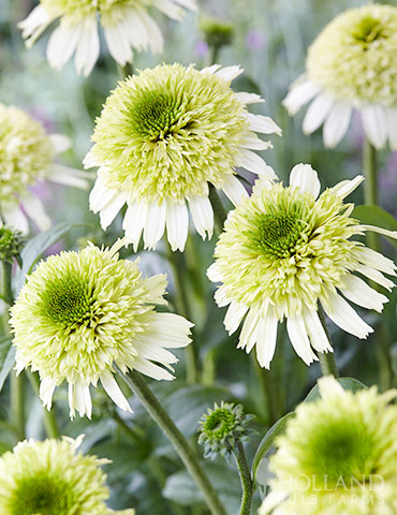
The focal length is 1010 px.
1. What's the camera's distance to the flower stem at <376, 246> in meters?
0.539m
2. Give me the depth of the green flower center at <340, 452>. [meters]
0.316m
3. How far does the yellow-green florets at <168, 133> lie from the point of view of this shot in meters?
0.424m
4. For this image, determine the depth of the hairy stem at <326, 355>. [meters]
0.395m
5. Depth of the serrated leaf at <269, 441> from the viewer in meters?
0.383m
6. Guess how far the green stem at <184, 309> is from the lens. [meters]
0.546m
7. How far does the flower stem at <376, 246> sit from the green flower center at <340, 452> in meters?
0.238m
8. distance from camera to the spot at <130, 155> in meters?
0.422m
